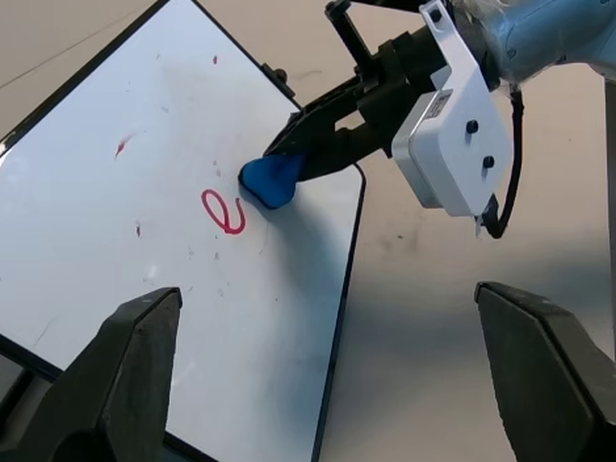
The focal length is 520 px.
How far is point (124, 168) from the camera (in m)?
0.265
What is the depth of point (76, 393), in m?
0.085
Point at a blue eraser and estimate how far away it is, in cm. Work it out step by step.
Position in the image: (268, 176)
Endpoints: (271, 155), (271, 208)
Size in the image = 208 − 155 = 53 px
True size ≈ 3.3 cm
Depth = focal length × true size ÷ size in the image = 520 × 3.3 ÷ 53 = 32.4 cm
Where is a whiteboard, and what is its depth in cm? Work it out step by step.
Position in the image: (93, 211)
Endpoints: (24, 122), (319, 417)
Size in the image = √((319 − 24)² + (417 − 122)²) = 417 px
True size ≈ 21.1 cm
Depth = focal length × true size ÷ size in the image = 520 × 21.1 ÷ 417 = 26.3 cm
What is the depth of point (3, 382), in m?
0.287
